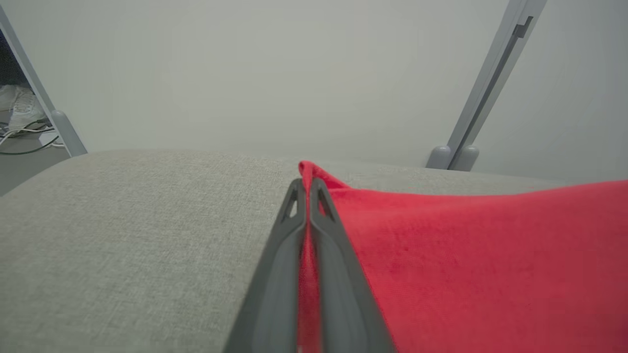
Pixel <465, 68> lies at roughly 43 cm from the camera.
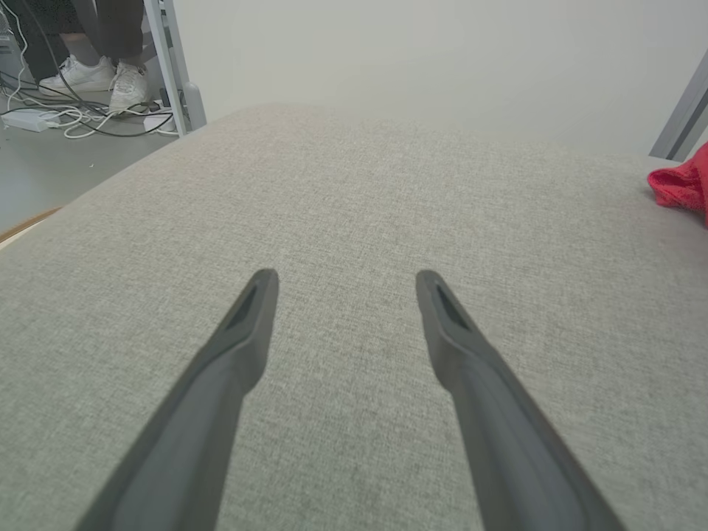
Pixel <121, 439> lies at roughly 15 cm from the camera.
